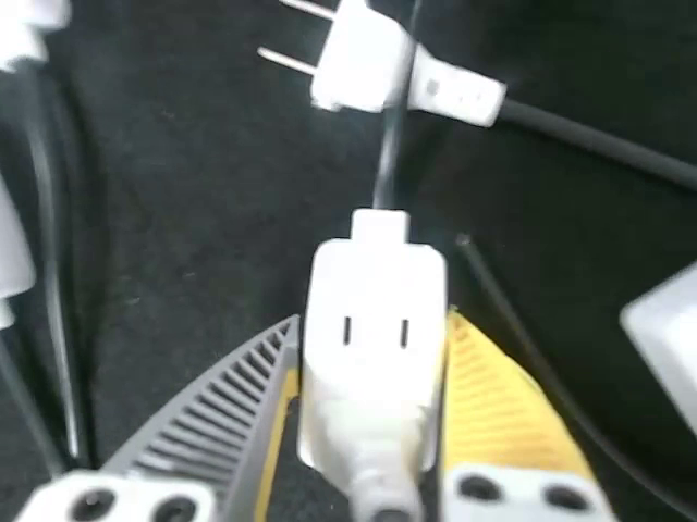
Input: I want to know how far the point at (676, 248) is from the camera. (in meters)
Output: The depth is 0.11 m.
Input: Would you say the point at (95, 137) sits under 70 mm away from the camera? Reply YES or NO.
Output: NO.
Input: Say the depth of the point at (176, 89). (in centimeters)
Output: That's 12 cm.
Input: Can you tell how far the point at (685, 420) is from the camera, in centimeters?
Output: Its depth is about 11 cm.
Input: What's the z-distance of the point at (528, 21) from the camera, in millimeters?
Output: It's about 110 mm away.
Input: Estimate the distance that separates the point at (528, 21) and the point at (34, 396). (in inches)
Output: I get 6 in.
